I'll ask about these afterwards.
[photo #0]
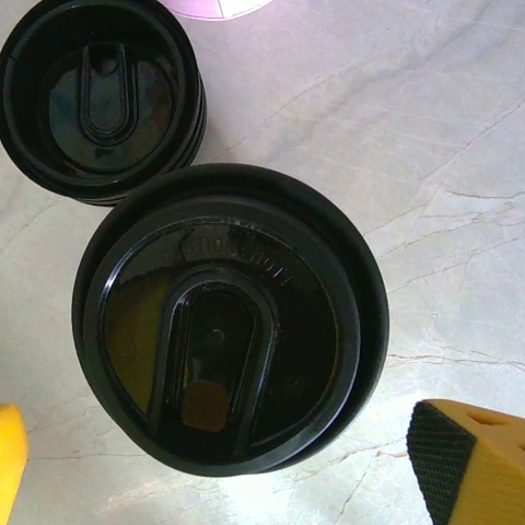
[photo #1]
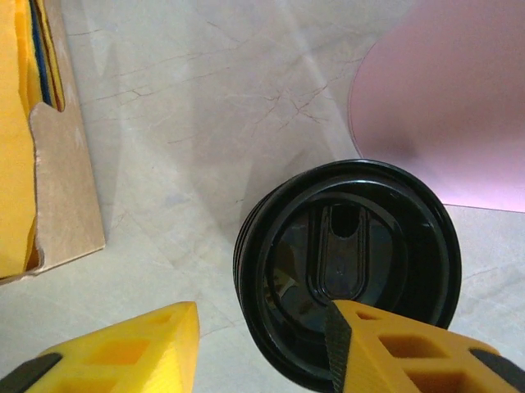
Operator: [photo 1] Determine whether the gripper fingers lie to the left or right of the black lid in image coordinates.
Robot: left
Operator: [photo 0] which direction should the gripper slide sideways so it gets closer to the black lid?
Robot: left
